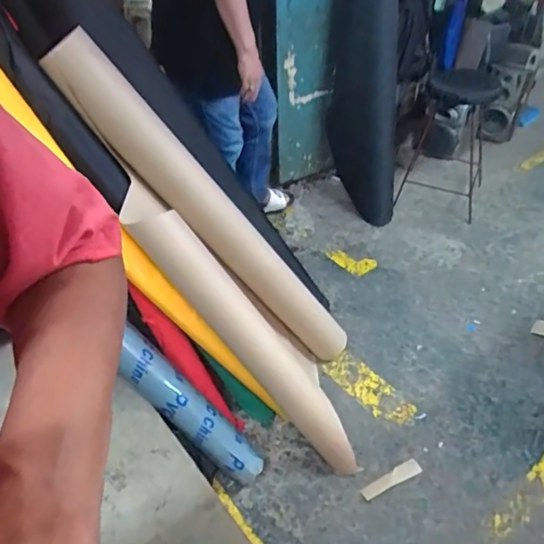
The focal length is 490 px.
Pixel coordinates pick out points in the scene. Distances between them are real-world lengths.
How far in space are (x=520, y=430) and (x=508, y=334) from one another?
448 millimetres

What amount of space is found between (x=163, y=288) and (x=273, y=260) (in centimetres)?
40.7

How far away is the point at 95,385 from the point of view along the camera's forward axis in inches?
11.23

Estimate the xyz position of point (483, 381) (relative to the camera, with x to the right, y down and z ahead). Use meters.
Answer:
(0.713, 0.369, 1.651)

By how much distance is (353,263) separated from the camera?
6.952 ft

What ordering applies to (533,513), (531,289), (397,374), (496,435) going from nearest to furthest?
(533,513) → (496,435) → (397,374) → (531,289)

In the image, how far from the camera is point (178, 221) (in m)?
1.204

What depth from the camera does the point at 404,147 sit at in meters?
2.609

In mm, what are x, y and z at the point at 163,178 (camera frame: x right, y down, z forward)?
(-281, -244, 1272)

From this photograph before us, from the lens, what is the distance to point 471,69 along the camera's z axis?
7.458 ft

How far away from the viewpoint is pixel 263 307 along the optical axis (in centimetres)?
154.8

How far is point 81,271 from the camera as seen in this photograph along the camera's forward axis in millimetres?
332

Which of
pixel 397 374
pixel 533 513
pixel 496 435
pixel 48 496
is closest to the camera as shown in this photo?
pixel 48 496

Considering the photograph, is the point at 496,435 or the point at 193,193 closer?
the point at 193,193

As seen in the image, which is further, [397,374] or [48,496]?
[397,374]

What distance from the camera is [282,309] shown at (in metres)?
1.585

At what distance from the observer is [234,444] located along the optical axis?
1.317 metres

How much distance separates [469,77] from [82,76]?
187.4 cm

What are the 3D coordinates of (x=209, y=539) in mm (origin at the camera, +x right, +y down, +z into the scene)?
(-132, 564, 1032)

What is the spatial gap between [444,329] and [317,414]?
82.7 centimetres

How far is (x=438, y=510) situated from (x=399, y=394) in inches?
15.11

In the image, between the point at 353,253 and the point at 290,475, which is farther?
the point at 353,253

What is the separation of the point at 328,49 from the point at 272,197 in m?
0.671
